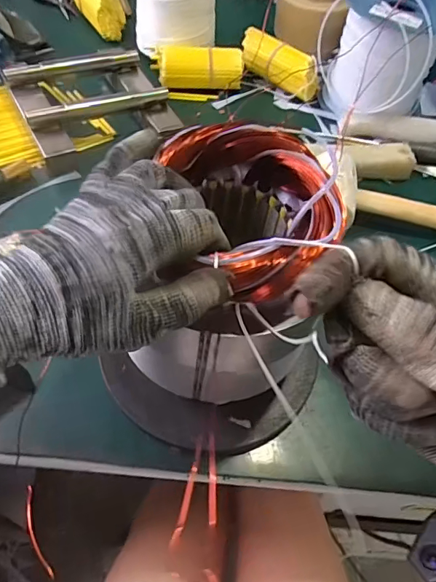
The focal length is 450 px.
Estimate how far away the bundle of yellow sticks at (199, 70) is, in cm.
64.3
